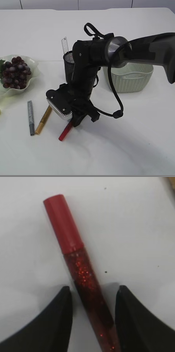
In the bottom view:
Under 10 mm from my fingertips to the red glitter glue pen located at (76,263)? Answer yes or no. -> No.
